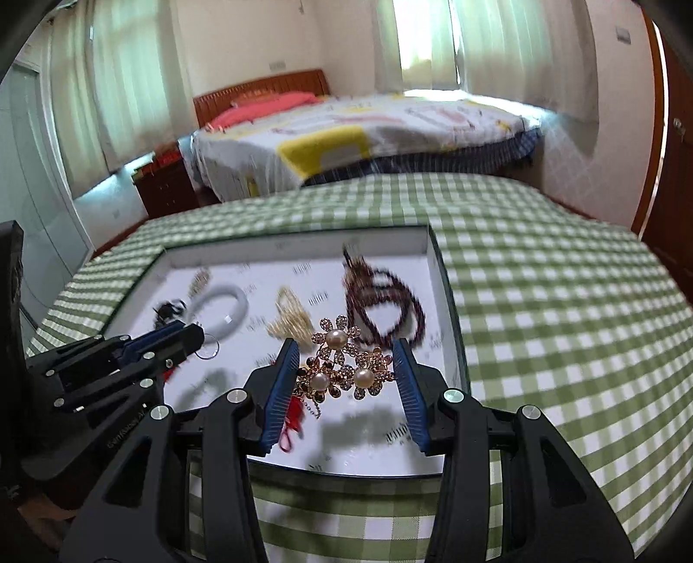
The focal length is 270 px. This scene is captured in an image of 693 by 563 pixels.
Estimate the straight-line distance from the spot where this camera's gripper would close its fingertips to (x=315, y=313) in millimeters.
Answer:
96

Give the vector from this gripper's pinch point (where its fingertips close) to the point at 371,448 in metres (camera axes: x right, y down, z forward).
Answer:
(0.013, 0.062, 0.004)

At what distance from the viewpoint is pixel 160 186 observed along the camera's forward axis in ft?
5.38

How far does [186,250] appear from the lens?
0.29 metres

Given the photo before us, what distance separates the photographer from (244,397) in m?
0.07

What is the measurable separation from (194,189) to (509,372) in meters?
2.32

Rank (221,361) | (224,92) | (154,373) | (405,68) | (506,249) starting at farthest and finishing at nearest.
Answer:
(224,92) > (405,68) > (506,249) > (221,361) > (154,373)

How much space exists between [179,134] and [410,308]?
247.8 centimetres

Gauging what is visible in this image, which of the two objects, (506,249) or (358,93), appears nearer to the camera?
(506,249)

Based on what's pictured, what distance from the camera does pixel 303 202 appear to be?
43.2cm

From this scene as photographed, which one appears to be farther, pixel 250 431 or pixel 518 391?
pixel 518 391

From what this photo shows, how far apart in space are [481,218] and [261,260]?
265 mm

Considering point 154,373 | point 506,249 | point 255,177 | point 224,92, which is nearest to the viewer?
point 154,373

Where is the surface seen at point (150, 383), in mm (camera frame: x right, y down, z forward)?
(-81, 43, 83)

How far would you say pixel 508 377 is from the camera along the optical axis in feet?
0.50

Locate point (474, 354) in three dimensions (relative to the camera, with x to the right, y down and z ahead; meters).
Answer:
(0.092, 0.054, 0.171)

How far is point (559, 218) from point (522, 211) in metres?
0.07

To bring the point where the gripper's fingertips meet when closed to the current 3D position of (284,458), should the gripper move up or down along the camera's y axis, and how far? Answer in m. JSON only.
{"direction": "down", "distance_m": 0.072}

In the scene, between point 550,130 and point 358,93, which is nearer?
point 550,130

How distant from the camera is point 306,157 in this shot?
0.52 metres

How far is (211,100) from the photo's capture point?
1763mm

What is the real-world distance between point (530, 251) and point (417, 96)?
1678 millimetres

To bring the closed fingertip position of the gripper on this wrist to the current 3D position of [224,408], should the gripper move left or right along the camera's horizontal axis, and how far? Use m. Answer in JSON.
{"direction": "left", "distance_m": 0.038}

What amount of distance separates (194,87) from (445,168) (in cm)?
234.1

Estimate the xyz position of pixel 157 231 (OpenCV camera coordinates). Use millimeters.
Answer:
(-386, -99, 440)

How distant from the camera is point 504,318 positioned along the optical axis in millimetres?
189

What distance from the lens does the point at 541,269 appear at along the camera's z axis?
224mm
